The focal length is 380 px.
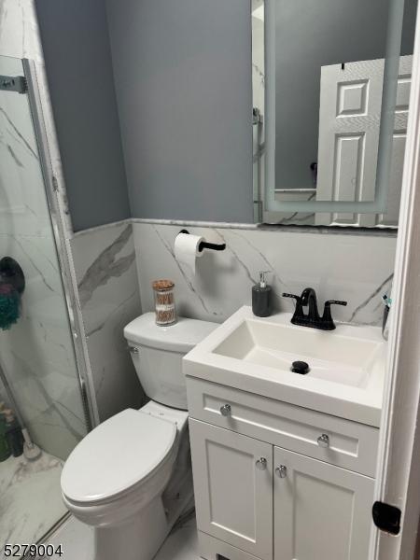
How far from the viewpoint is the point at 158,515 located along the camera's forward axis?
1.53 m

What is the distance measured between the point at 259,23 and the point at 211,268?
2.98 ft

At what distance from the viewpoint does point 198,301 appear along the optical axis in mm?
1737

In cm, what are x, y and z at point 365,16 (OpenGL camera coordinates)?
(47, 79, -114)

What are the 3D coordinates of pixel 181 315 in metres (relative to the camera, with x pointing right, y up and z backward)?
(-0.14, -0.17, -1.80)

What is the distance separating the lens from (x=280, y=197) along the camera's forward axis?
1.42m

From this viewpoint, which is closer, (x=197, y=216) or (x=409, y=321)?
(x=409, y=321)

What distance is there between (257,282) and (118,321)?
0.71 meters

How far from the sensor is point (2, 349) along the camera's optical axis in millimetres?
1836

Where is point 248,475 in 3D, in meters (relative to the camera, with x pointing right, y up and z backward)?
(0.12, -0.63, -1.22)

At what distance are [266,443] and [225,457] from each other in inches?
7.3

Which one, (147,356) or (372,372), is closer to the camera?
(372,372)

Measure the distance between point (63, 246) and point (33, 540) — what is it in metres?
1.26

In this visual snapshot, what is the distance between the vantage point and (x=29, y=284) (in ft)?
5.74

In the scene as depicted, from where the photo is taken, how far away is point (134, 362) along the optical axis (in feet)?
5.59

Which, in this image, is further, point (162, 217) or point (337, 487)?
point (162, 217)

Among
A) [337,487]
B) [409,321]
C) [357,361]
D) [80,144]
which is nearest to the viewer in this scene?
[409,321]

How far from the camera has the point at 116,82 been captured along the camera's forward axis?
1.65m

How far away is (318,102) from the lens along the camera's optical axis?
4.15 feet

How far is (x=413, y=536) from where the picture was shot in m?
0.54

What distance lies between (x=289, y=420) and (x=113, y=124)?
140 cm

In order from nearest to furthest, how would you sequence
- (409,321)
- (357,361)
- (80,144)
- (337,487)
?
(409,321), (337,487), (357,361), (80,144)

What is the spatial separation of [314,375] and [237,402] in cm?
29
